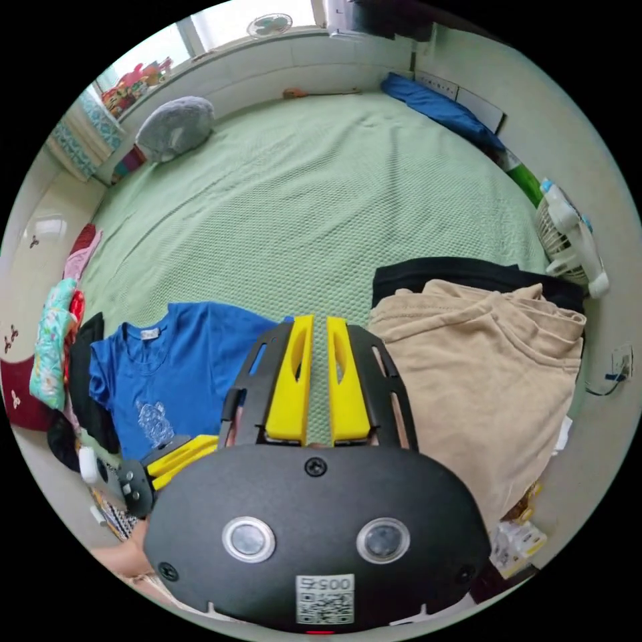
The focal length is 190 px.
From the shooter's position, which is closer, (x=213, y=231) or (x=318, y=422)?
(x=318, y=422)

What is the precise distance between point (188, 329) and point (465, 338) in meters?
0.342

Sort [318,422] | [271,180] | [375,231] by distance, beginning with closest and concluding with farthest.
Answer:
[318,422]
[375,231]
[271,180]

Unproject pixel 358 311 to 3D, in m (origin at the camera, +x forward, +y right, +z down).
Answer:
(0.221, 0.043, -0.016)

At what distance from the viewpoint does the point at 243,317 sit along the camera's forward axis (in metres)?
0.238

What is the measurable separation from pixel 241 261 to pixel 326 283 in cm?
13.9

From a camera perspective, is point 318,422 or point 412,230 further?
point 412,230

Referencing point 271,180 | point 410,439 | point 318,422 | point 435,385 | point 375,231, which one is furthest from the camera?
point 271,180

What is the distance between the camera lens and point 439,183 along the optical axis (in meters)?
0.261

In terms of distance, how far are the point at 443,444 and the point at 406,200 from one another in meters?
0.336

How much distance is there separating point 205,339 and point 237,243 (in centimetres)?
15.9

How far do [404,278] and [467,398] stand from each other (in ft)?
0.391

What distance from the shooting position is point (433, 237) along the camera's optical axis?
24.0 cm

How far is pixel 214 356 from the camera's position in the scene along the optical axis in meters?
0.235

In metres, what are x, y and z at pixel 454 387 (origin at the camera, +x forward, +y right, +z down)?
(0.100, 0.085, 0.040)

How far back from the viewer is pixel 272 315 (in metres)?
0.234

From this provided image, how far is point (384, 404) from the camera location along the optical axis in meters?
0.067

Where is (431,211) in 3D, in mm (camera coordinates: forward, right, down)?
(250, 182, -191)

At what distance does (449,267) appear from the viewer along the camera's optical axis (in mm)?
141

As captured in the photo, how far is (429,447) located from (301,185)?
39.4 centimetres

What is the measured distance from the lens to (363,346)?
0.093 meters

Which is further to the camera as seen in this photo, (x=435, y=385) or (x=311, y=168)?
(x=311, y=168)

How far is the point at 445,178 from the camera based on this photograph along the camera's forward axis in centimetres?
26.4
